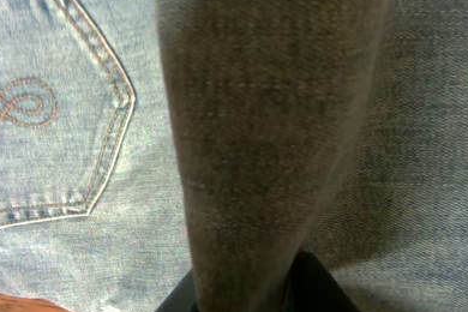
The separation between the fingertips and the pocket located at (5, 95) measures 16.1 cm.
